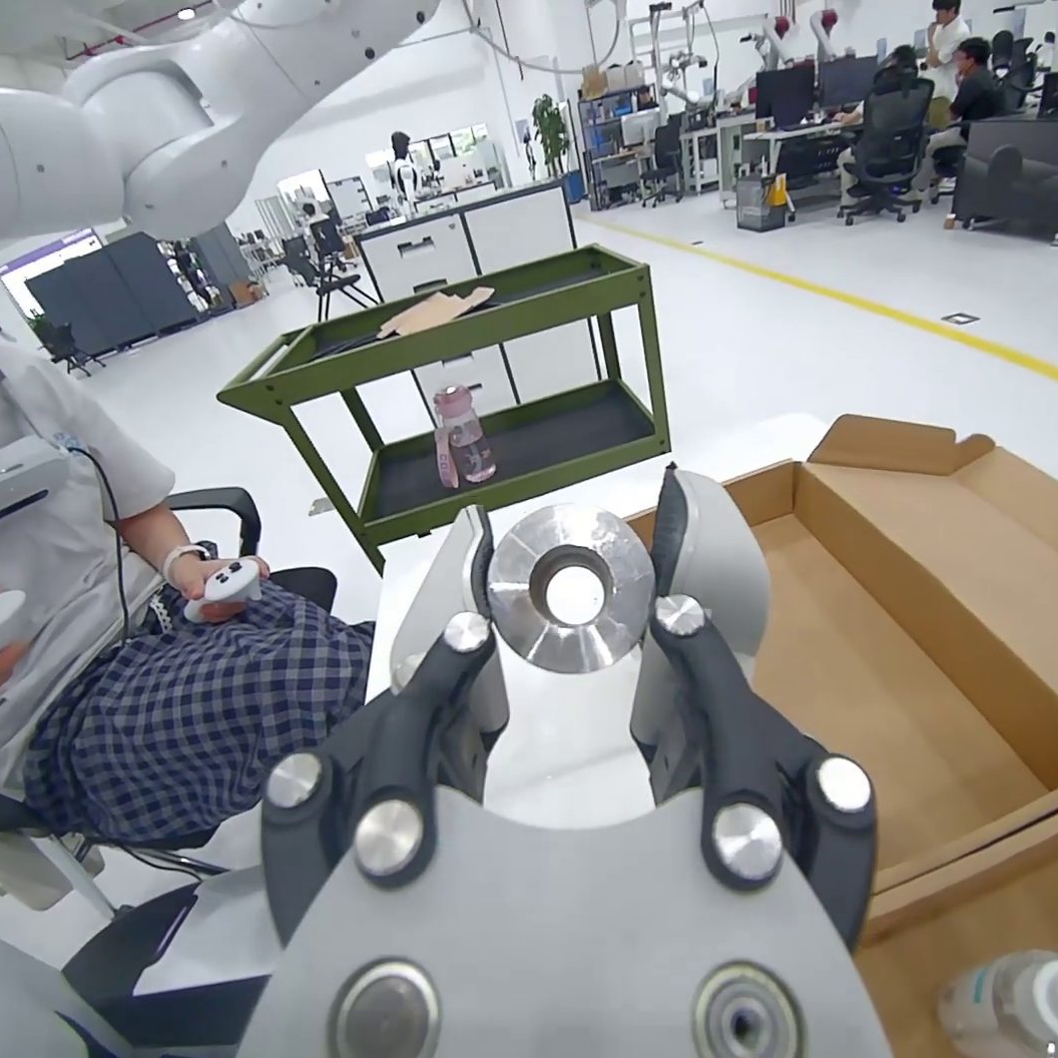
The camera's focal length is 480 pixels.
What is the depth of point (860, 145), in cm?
366.0
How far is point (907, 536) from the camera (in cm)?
37.1
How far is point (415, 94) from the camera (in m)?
5.133
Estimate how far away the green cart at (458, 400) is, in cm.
82.2
